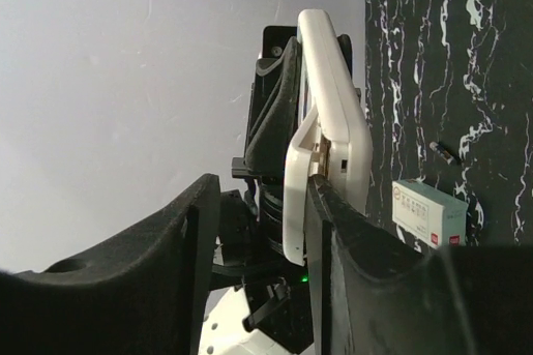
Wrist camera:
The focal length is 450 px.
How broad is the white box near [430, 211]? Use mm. 63mm.
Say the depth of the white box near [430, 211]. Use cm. 51.9cm.
